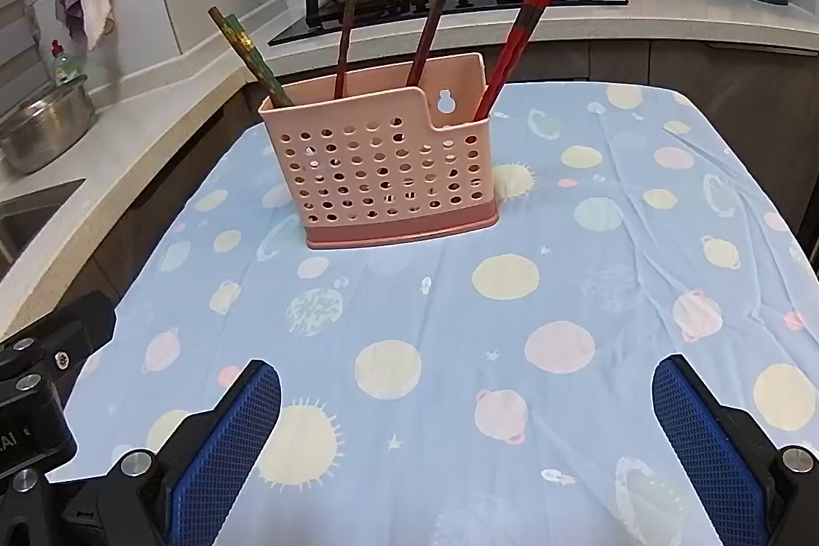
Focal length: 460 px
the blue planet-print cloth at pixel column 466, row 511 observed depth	0.23 metres
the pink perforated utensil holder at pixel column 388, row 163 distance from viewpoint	0.37 metres
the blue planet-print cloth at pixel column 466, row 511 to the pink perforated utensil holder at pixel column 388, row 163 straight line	0.26 metres
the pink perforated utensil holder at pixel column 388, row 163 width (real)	0.18 metres
